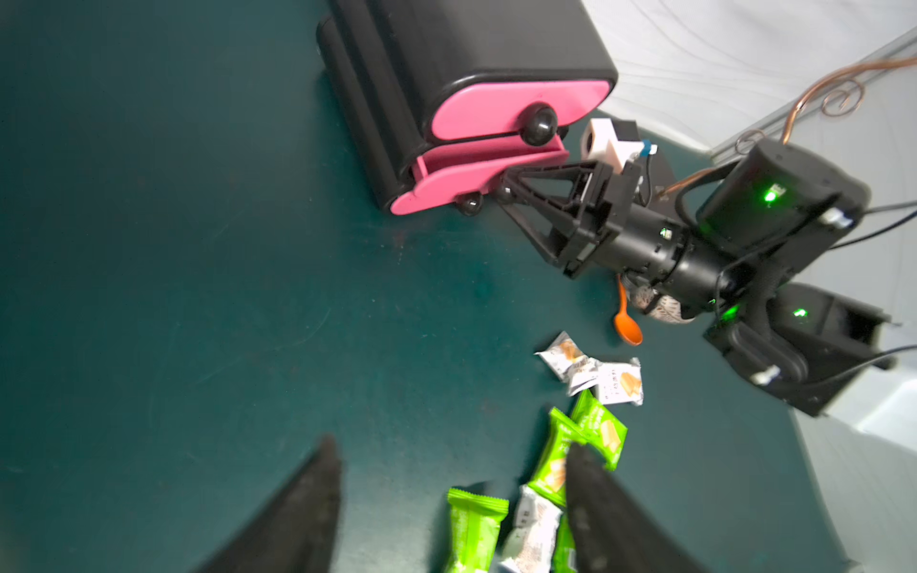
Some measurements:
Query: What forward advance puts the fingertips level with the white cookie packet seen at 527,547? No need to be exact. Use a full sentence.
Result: The approach depth from the fingertips to the white cookie packet seen at 527,547 is about 9 cm.
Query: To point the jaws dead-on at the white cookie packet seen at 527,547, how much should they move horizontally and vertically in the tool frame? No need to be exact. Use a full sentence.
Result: To line the gripper up with the white cookie packet seen at 527,547 in its own frame, it should move 7 cm to the right and 25 cm down.
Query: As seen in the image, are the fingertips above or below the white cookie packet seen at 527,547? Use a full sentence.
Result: In the image, the fingertips are above the white cookie packet seen at 527,547.
